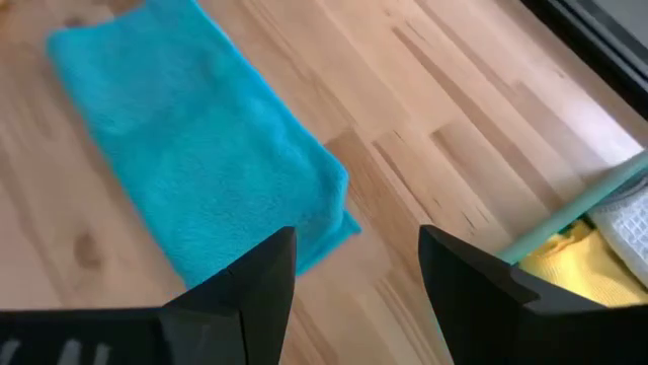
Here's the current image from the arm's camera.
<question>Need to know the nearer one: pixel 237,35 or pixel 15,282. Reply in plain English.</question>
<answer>Closer: pixel 15,282</answer>
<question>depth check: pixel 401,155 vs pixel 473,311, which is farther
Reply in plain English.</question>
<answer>My answer is pixel 401,155.</answer>
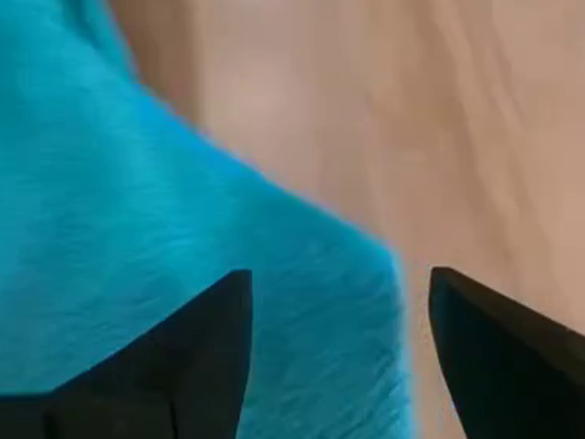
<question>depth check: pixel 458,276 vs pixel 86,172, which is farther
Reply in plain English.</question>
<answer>My answer is pixel 86,172.</answer>
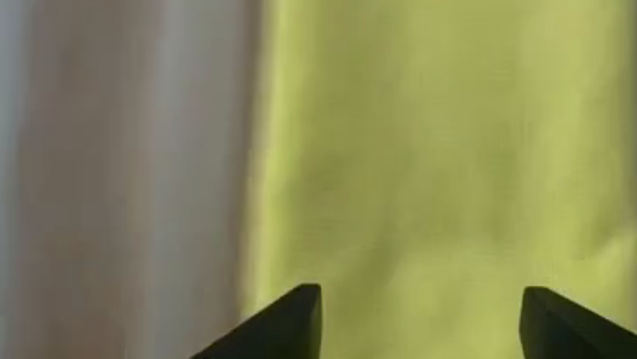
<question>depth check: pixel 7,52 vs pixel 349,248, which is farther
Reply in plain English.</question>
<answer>My answer is pixel 7,52.</answer>
